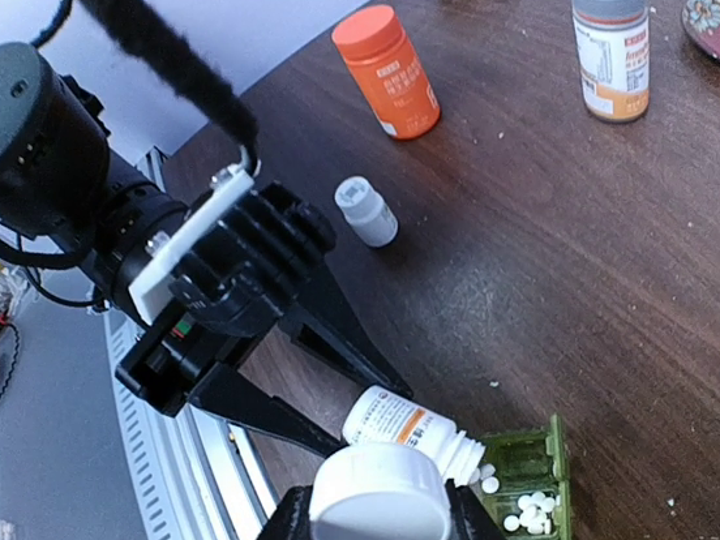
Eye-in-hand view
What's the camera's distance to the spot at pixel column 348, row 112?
16.8 inches.
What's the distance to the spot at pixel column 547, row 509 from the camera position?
7.4 inches.
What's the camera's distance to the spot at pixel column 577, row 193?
10.7 inches.
